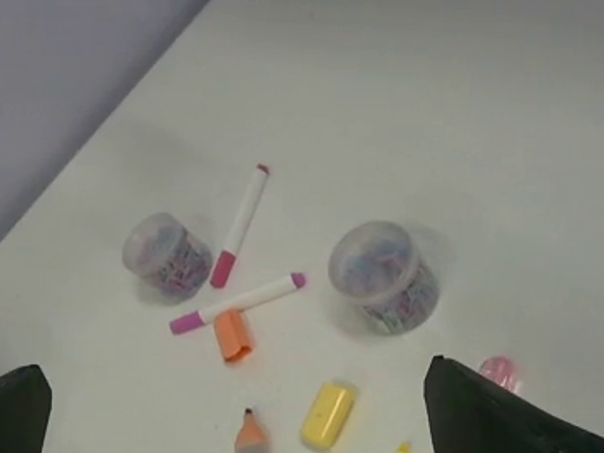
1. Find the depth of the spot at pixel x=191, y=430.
Approximately 19 inches
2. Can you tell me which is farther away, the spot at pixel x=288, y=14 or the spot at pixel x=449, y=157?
The spot at pixel x=288, y=14
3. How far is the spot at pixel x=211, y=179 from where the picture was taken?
Approximately 25 inches
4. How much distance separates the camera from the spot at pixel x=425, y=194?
Approximately 20 inches
